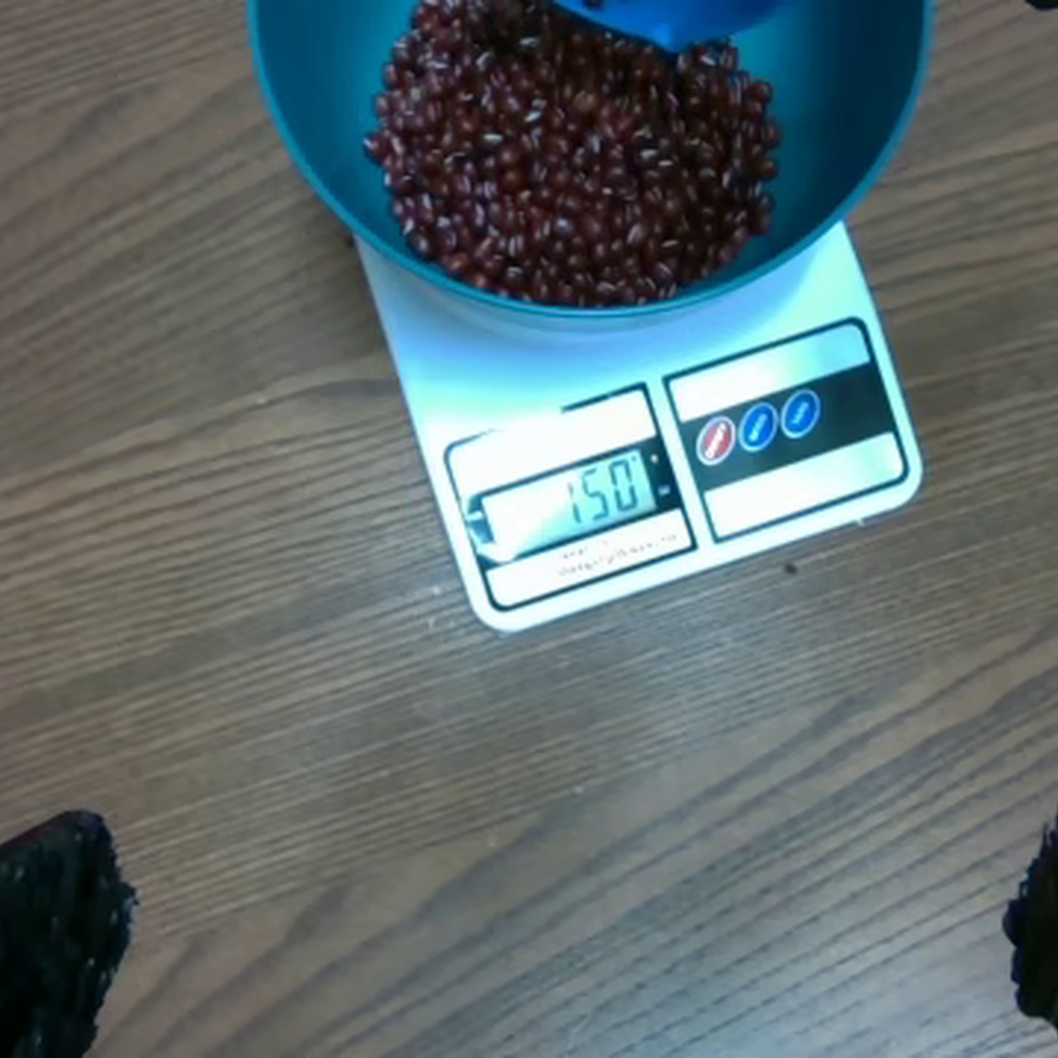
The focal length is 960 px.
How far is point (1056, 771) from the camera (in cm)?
31.5
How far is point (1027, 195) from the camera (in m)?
0.334
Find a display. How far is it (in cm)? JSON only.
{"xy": [592, 498], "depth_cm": 30.3}
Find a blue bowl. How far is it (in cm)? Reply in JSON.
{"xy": [839, 48], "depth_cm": 27.3}
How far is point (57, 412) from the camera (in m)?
0.321
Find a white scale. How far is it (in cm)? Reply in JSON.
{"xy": [650, 445], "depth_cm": 30.3}
